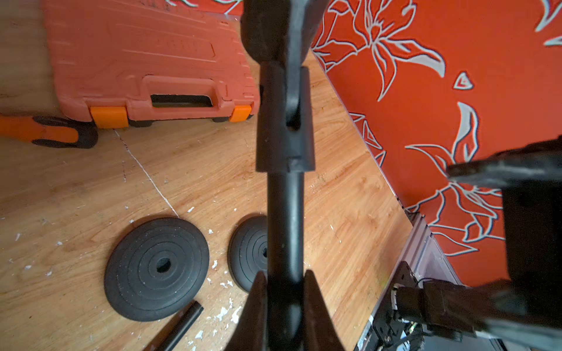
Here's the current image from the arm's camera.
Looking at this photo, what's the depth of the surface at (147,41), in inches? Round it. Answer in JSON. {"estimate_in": 11}
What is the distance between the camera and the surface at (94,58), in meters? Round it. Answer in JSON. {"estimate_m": 0.25}
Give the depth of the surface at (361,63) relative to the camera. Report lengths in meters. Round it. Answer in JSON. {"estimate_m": 0.63}
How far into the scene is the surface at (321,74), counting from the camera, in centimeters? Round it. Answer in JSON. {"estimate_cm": 63}
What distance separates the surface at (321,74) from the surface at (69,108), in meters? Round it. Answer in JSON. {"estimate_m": 0.59}
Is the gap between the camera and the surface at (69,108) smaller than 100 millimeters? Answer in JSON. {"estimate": false}
